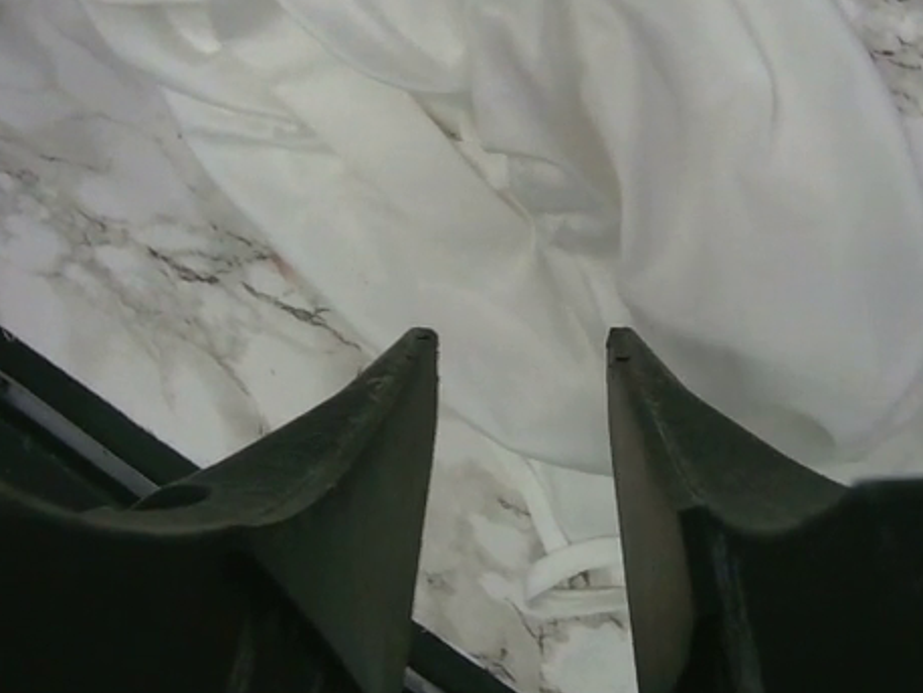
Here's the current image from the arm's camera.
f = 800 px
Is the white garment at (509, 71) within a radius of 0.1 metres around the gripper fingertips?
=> yes
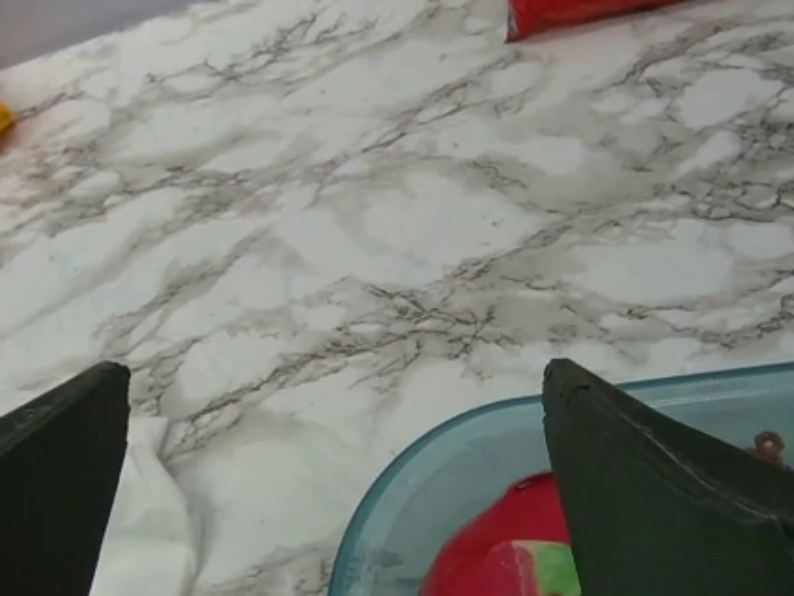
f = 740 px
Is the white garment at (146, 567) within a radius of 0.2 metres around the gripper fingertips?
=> no
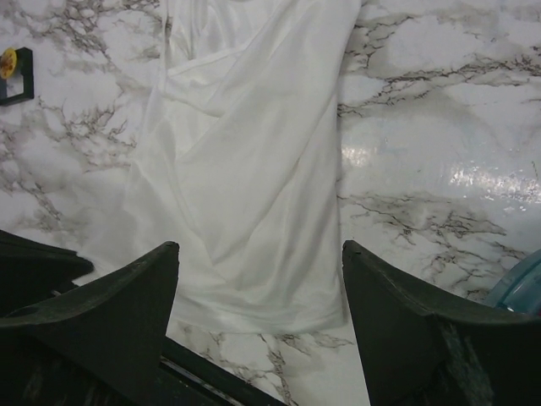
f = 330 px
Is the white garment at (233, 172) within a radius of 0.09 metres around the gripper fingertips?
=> no
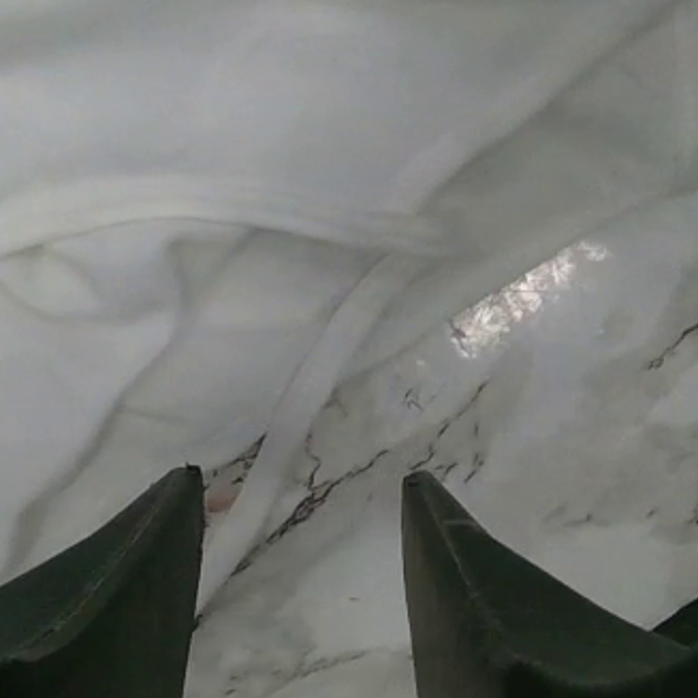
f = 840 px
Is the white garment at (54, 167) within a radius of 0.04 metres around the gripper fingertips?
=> no
